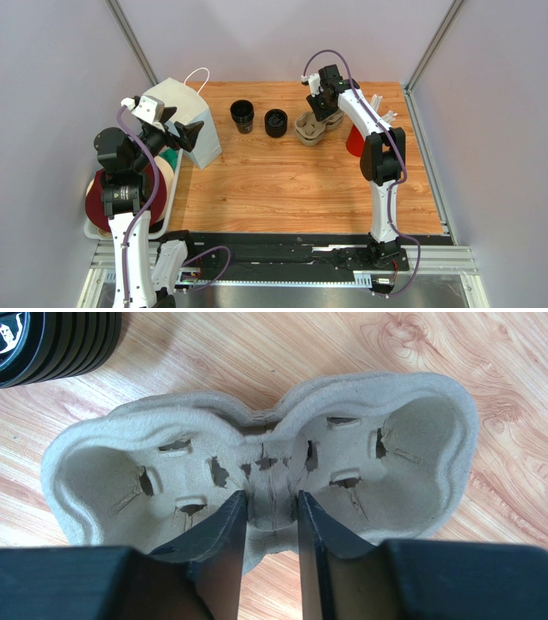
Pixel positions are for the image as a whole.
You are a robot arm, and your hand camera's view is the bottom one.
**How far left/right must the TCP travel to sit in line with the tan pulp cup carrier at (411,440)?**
right 3.3 inches

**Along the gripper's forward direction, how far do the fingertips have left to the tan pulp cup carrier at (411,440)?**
1.3 inches

